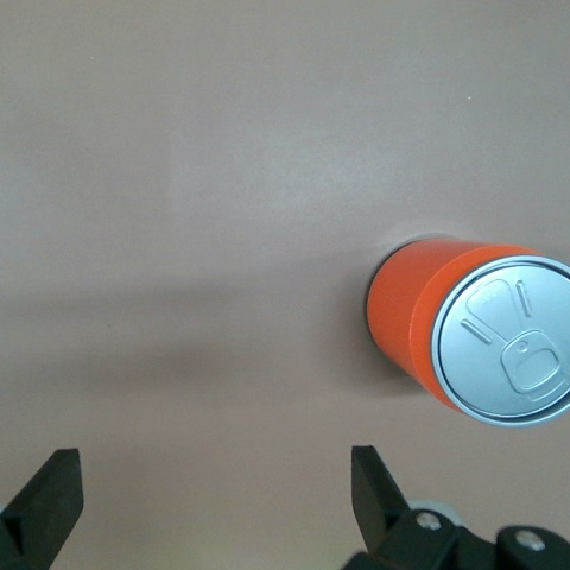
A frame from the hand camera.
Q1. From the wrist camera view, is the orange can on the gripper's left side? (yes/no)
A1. No.

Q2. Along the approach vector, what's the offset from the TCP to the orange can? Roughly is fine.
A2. ~27cm.

